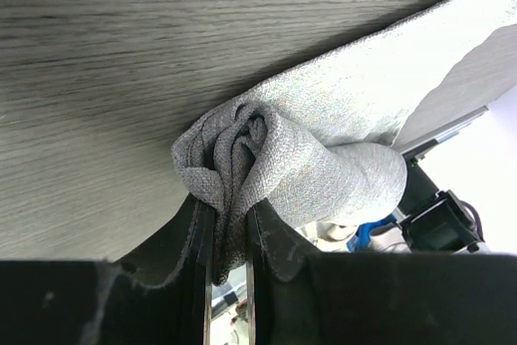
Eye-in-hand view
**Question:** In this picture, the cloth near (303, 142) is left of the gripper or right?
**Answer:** Looks like right.

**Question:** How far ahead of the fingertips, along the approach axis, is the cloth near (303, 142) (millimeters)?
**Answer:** 10 millimeters.

